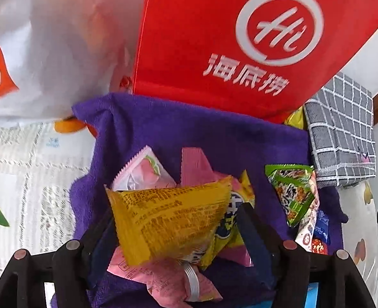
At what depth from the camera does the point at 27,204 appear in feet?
0.470

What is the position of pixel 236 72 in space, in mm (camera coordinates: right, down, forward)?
(47, -80, 180)

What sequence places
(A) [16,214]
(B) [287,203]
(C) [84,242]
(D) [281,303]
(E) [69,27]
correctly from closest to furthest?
(D) [281,303], (C) [84,242], (E) [69,27], (A) [16,214], (B) [287,203]

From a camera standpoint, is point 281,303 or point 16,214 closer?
point 281,303

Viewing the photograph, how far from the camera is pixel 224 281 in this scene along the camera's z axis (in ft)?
0.538

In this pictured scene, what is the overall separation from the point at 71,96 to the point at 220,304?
9.35 inches

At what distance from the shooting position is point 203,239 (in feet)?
0.378

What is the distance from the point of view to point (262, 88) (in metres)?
0.200

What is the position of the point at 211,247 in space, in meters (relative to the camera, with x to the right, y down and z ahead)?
(0.017, 0.067, 0.130)

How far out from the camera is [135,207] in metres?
0.096

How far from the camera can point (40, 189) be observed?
6.10 inches

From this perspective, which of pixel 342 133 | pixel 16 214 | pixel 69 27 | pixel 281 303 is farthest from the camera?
pixel 342 133

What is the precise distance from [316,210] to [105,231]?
249mm

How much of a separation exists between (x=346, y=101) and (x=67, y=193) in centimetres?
51.0

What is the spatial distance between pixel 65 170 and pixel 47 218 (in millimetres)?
53

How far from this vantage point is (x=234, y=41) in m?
0.145

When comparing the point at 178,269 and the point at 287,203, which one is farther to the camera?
the point at 287,203

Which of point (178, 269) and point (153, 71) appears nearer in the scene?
point (178, 269)

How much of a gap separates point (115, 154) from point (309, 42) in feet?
0.712

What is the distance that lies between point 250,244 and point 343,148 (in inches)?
11.89

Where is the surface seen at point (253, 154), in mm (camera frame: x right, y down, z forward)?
(85, 1, 250)

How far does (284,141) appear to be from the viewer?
0.853ft

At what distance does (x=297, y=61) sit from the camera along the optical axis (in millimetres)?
159
